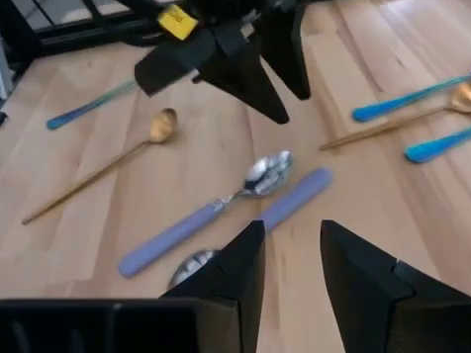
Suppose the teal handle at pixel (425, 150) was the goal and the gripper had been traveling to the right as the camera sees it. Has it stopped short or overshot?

Stopped short.

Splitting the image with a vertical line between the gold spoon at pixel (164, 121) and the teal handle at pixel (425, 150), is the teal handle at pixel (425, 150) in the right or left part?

Right.

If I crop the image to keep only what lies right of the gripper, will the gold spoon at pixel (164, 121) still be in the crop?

No.

